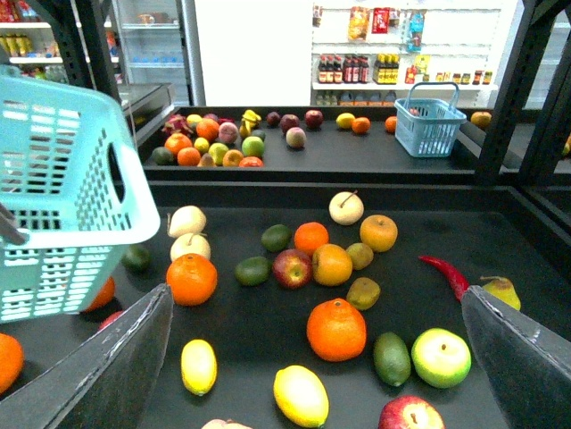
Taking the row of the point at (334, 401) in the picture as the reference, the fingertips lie above it.
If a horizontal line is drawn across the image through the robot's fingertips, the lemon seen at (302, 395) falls below it.
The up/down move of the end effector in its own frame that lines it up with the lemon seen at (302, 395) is 38.5 centimetres down.
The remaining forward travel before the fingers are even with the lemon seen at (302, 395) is 22.5 centimetres.
